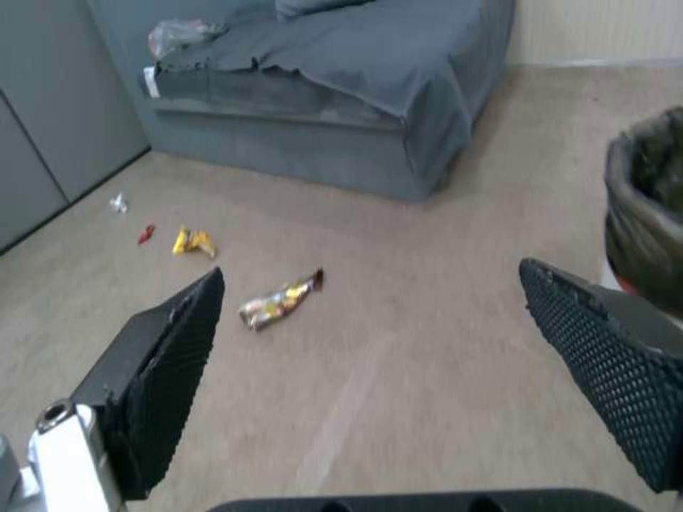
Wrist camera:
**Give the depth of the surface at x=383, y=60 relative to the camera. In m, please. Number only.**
0.802

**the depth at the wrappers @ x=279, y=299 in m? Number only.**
0.821

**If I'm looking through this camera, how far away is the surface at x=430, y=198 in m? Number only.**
0.969

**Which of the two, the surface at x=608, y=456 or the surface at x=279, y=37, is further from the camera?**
surface at x=279, y=37

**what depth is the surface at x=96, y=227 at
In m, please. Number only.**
1.336

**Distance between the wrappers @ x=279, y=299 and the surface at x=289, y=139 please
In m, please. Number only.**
0.471

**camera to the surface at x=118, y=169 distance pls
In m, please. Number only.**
1.639

